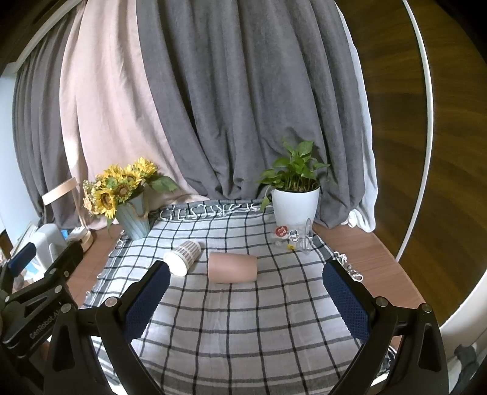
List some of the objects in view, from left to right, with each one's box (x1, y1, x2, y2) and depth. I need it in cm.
1. checkered tablecloth: [83, 205, 359, 395], 28.7 cm
2. sunflower bouquet: [83, 158, 179, 225], 45.1 cm
3. blue-grey vase: [115, 192, 150, 240], 53.5 cm
4. grey curtain: [137, 0, 365, 227], 44.6 cm
5. white paper cup: [163, 240, 201, 276], 41.6 cm
6. pink cylinder: [208, 252, 257, 283], 38.2 cm
7. potted green plant: [260, 141, 330, 226], 49.3 cm

